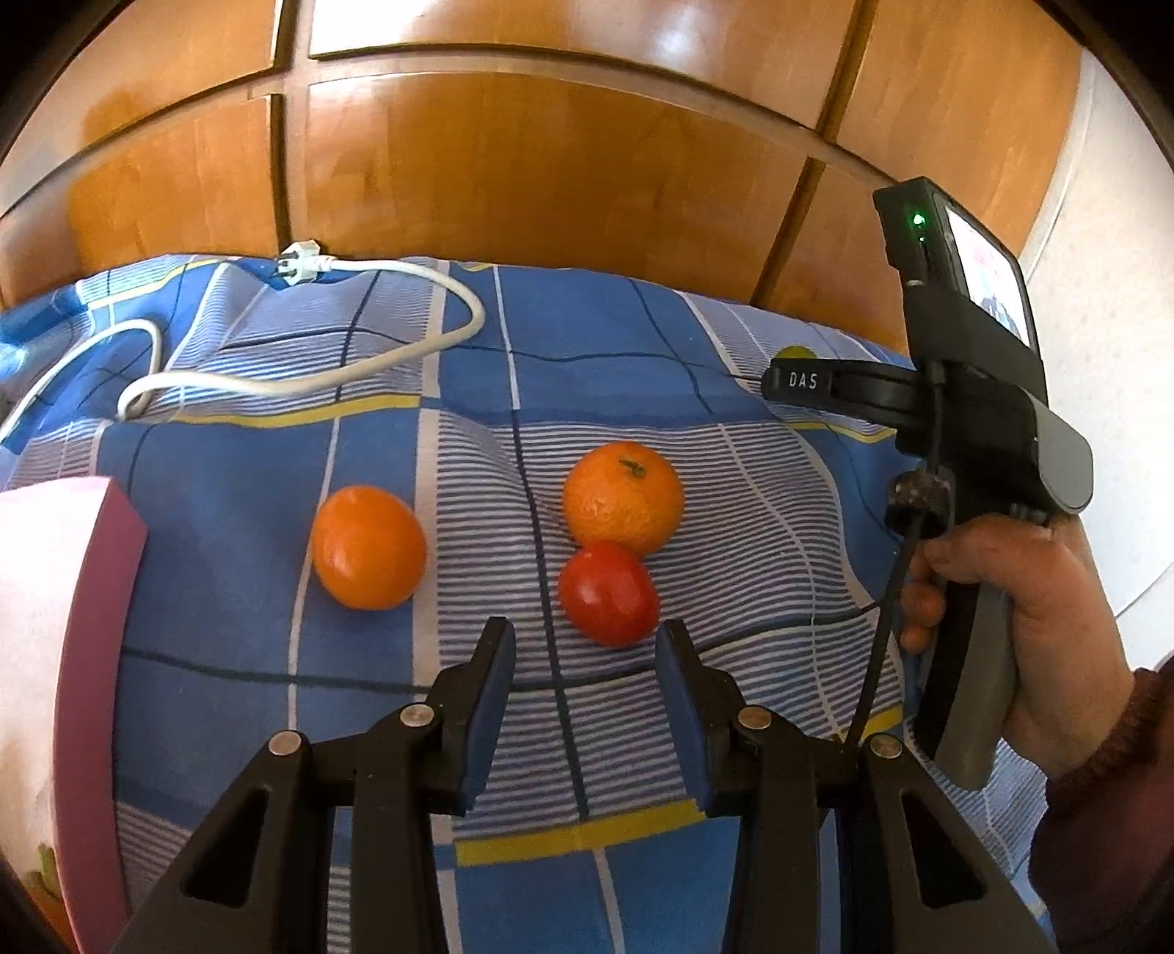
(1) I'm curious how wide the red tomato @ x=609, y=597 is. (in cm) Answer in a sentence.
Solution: The red tomato @ x=609, y=597 measures 2.6 cm across.
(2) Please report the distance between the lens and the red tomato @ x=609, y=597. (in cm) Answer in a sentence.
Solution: The red tomato @ x=609, y=597 appears at a camera distance of 12.3 cm.
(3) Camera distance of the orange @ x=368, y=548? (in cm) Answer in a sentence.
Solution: The orange @ x=368, y=548 has a depth from the camera of 11.0 cm.
